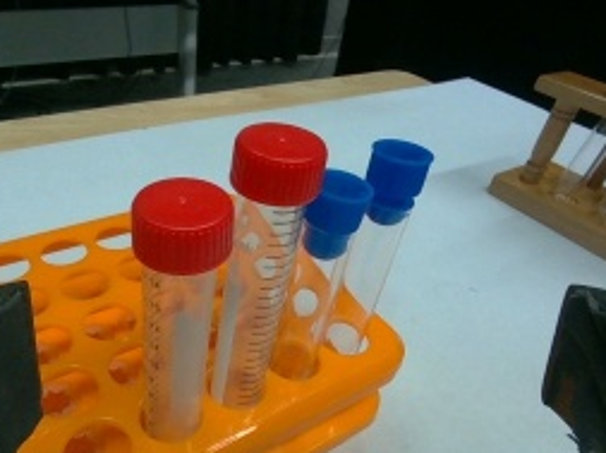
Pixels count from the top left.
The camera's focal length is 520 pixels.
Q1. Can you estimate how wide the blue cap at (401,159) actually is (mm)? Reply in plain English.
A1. A gripper closing on the blue cap at (401,159) needs an opening of about 14 millimeters.

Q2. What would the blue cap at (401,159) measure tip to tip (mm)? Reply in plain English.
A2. The longest side of the blue cap at (401,159) is approximately 22 millimeters.

